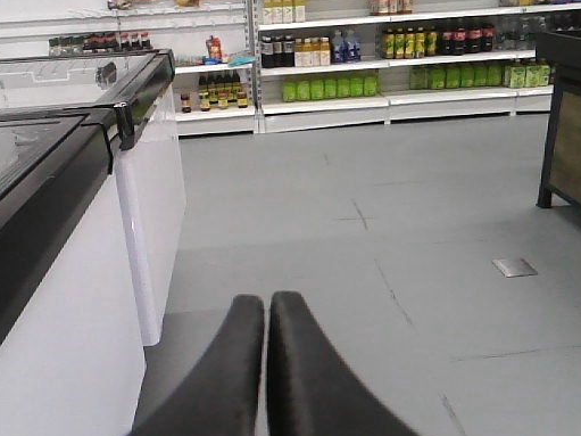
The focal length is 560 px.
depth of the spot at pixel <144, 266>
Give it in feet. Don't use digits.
Four feet
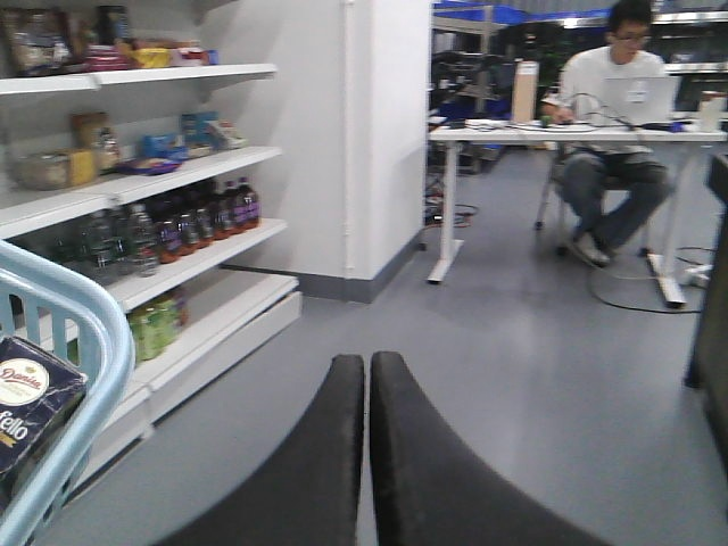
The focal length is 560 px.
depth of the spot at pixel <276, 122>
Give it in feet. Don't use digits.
Eight feet
